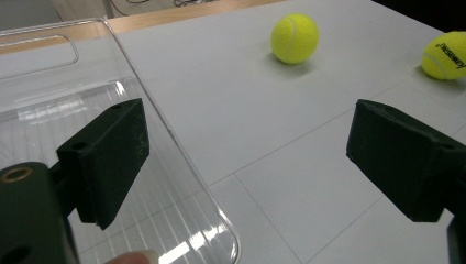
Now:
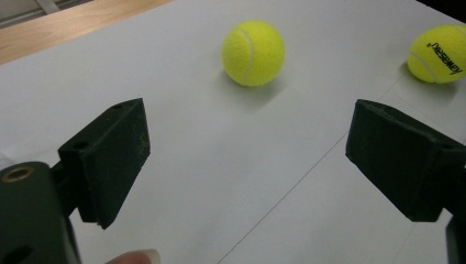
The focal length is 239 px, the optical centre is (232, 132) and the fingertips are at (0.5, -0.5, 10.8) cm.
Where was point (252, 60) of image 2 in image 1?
[294, 37]
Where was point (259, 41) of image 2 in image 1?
[301, 24]
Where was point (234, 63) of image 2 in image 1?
[280, 40]
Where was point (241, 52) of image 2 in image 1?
[286, 31]
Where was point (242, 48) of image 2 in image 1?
[287, 28]
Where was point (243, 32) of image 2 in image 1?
[289, 19]
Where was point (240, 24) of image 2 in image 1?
[288, 15]
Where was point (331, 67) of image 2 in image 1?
[355, 61]
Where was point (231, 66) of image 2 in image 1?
[277, 43]
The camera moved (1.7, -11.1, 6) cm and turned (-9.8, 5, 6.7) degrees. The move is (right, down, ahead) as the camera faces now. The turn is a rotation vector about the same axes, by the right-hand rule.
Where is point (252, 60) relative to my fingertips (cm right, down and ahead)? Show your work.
Same point in image 1: (294, 37)
Lens distortion: small
With the camera's turn undone = (294, 37) rotated by (9.8, -5, -6.7) degrees = (262, -18)
Parallax in y = -18 − 60 = -78 px
Pixels from centre = -18 − 132 = -150 px
Depth = (focal length × move down − pixels from centre × move ahead) ÷ parallax = (239 × (-11.1) − (-150) × 6) ÷ (-78) = (-2652.9 − (-900)) ÷ (-78) = -1752.9 ÷ (-78) = 22.5 cm
Right of the camera = (x − centre x) × depth ÷ focal length = (252 − 232) × 22.5 ÷ 239 = 1.9 cm
Down from the camera = (y − centre y) × depth ÷ focal length = (60 − 132) × 22.5 ÷ 239 = -6.8 cm
Offset = (right, down, depth) − fingertips = (1.9, -6.8, 22.5) − (0.5, -0.5, 10.8) = (1.4, -6.3, 11.7) cm
Between the fingers? no
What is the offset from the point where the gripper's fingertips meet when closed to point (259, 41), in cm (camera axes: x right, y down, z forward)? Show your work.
Same point in image 1: (301, 24)
Lens distortion: small
With the camera's turn undone = (301, 24) rotated by (9.8, -5, -6.7) degrees = (268, -34)
Parallax in y = -34 − 41 = -75 px
Pixels from centre = -34 − 132 = -166 px
Depth = (focal length × move down − pixels from centre × move ahead) ÷ parallax = (239 × (-11.1) − (-166) × 6) ÷ (-75) = (-2652.9 − (-996)) ÷ (-75) = -1656.9 ÷ (-75) = 22.1 cm
Right of the camera = (x − centre x) × depth ÷ focal length = (259 − 232) × 22.1 ÷ 239 = 2.5 cm
Down from the camera = (y − centre y) × depth ÷ focal length = (41 − 132) × 22.1 ÷ 239 = -8.4 cm
Offset = (right, down, depth) − fingertips = (2.5, -8.4, 22.1) − (0.5, -0.5, 10.8) = (2.0, -7.9, 11.3) cm
Between the fingers? no
